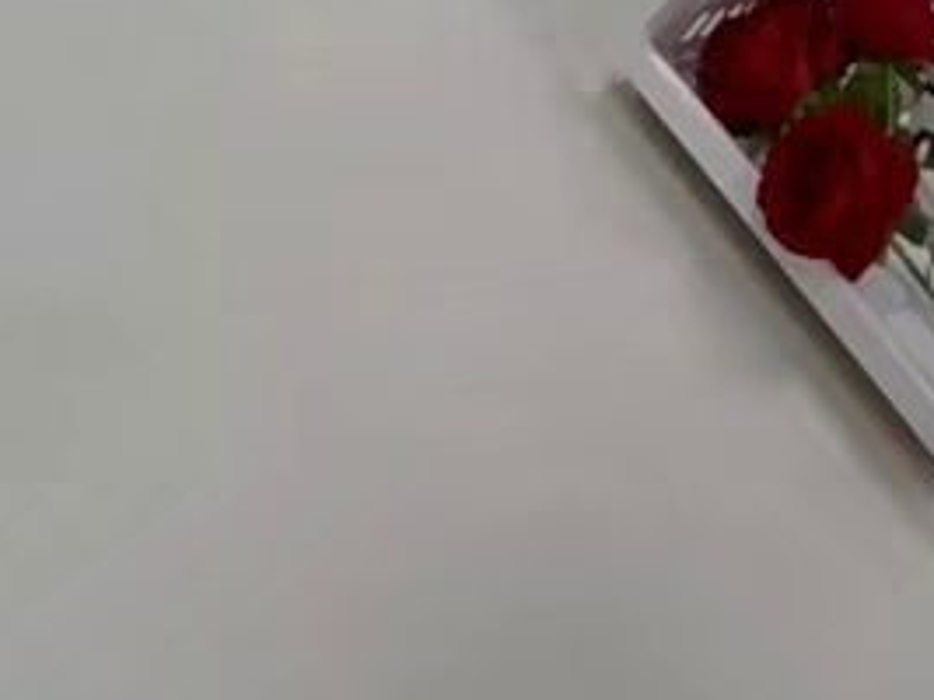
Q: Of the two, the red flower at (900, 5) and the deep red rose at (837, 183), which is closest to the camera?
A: deep red rose
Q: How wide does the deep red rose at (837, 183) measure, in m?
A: 0.080
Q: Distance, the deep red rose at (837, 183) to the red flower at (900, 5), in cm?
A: 17.0
